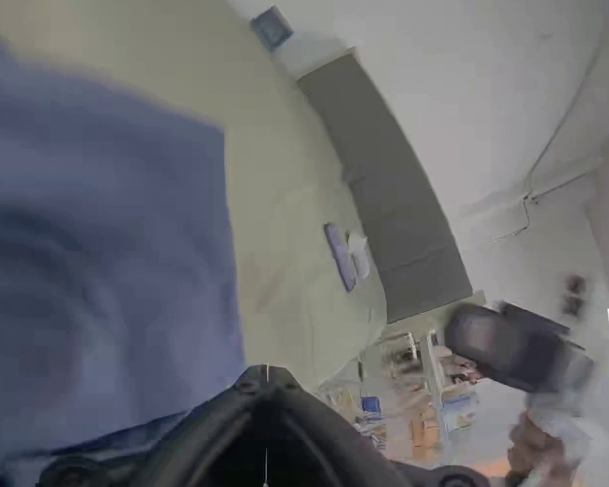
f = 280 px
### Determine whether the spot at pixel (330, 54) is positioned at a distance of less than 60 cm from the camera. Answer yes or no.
no

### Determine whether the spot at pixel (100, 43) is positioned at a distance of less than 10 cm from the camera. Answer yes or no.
no

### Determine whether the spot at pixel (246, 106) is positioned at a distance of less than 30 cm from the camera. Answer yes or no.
no

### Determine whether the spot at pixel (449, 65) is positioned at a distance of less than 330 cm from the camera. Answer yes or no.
yes

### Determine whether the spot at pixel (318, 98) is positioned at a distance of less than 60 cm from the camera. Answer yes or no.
no

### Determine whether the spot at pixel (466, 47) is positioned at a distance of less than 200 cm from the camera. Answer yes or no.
yes

